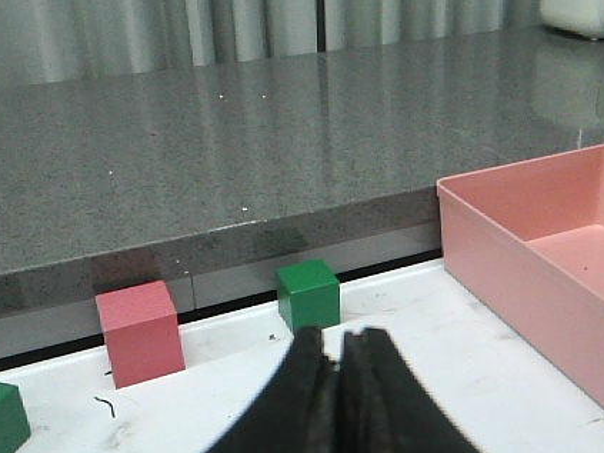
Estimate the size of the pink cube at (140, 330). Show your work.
Real span ≈ 8.0 cm
Edges: (131, 288), (152, 377)
Span in pixels = √((152 − 131)² + (377 − 288)²) = 91 px
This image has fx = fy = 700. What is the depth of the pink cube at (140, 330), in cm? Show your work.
Depth = focal length × real span ÷ span in pixels = 700 × 8.0 ÷ 91 = 61.5 cm
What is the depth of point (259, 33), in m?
1.24
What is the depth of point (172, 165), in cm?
79.8
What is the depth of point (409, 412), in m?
0.09
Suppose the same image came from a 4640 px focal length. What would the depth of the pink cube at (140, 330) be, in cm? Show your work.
Depth = focal length × real span ÷ span in pixels = 4640 × 8.0 ÷ 91 = 407.9 cm
